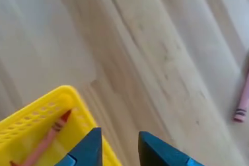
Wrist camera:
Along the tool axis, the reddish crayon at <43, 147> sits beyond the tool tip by 2.9 inches.
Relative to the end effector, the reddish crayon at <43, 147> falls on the left.
